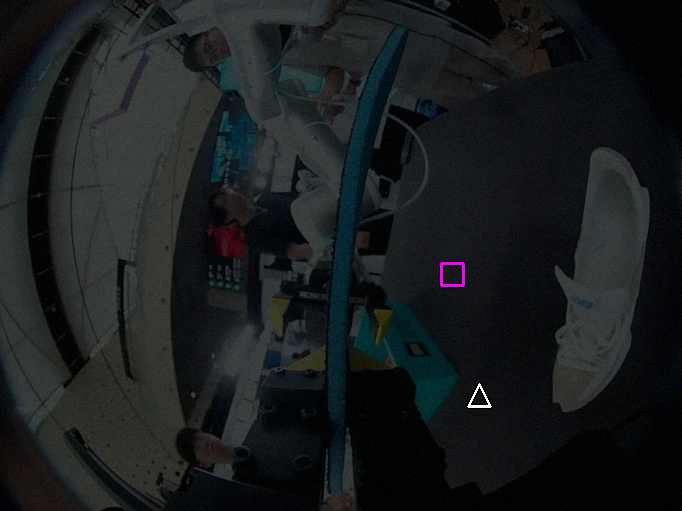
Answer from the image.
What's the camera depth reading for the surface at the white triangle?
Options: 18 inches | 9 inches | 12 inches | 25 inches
12 inches
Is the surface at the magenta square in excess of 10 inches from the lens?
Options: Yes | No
Yes
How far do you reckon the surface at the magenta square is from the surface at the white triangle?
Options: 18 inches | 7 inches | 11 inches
11 inches
